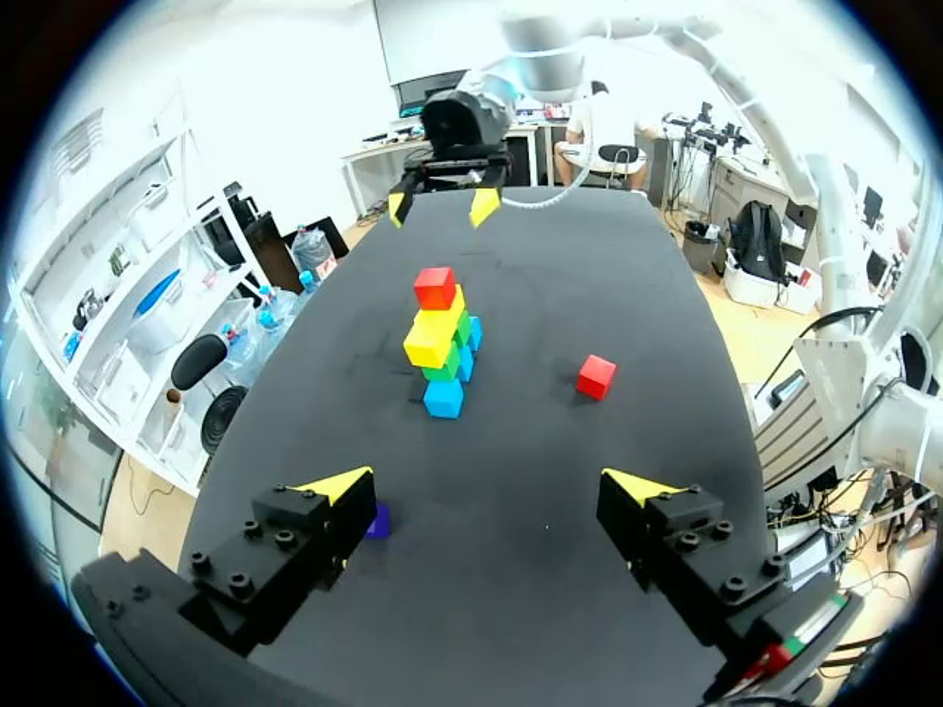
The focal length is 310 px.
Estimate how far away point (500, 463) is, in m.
0.281
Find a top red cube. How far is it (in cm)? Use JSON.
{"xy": [433, 286], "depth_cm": 27.3}
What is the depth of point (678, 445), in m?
0.261
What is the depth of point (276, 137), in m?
1.505
